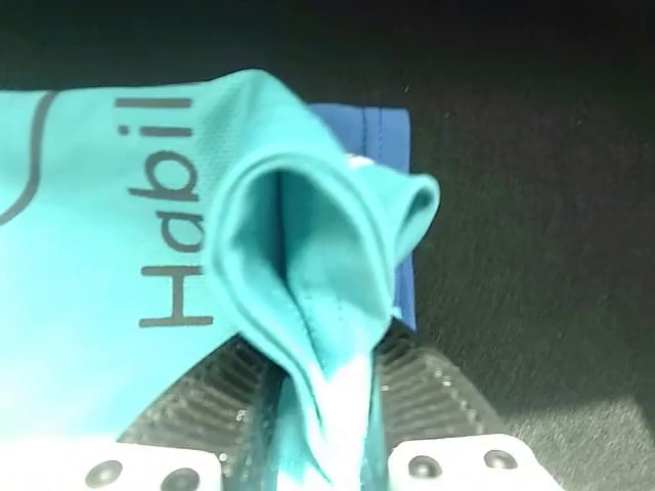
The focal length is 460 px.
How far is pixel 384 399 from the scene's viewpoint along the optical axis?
0.305 ft

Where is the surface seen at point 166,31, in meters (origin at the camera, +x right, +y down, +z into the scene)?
(-0.064, -0.085, 0.190)

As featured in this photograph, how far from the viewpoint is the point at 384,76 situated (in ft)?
0.699

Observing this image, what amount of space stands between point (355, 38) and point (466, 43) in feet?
0.192

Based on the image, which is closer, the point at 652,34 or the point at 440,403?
the point at 440,403

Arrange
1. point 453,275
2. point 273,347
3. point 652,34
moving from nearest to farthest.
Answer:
1. point 273,347
2. point 453,275
3. point 652,34

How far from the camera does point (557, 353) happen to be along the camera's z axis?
8.46 inches

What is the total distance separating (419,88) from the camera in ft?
0.713

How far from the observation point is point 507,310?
0.212 metres

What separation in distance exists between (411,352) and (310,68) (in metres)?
0.141

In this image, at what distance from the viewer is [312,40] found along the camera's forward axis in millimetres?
206

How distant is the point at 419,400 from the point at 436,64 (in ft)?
0.581

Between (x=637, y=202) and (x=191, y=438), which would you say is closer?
(x=191, y=438)

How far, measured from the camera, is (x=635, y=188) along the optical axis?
0.798 feet

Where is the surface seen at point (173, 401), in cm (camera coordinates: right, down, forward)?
(-2.9, 3.2, 9.2)

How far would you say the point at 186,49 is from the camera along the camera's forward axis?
0.192 metres
